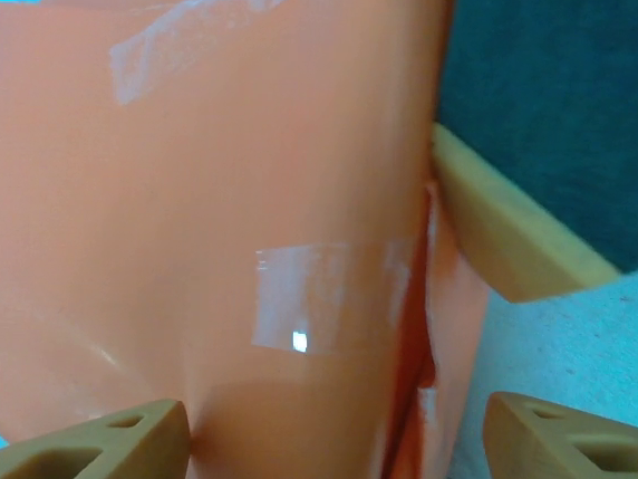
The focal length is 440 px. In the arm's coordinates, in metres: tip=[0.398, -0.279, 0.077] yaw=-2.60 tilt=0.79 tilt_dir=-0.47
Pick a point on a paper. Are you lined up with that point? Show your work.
Paper: pixel (255, 213)
Going straight down, the gripper lands at: (332, 413)
Error right in the picture ≈ -0.006 m
Error up in the picture ≈ 0.040 m
Picture right, in the arm's axes = (cos(yaw), sin(yaw)) = (cos(-2.60), sin(-2.60)) = (-0.857, -0.516)
Picture up, in the arm's axes = (-sin(yaw), cos(yaw)) = (0.516, -0.857)
Move = error right · picture right + error up · picture up = -0.006 · (-0.857, -0.516) + 0.040 · (0.516, -0.857) = (0.026, -0.031) m
Target = tip + move = (0.398, -0.279) + (0.026, -0.031) = (0.424, -0.310) m
Length of the move = √(0.026² + (-0.031)²) = 0.040 m
Lined up (within 0.02 m)? 0.040 ≥ 0.02, so no
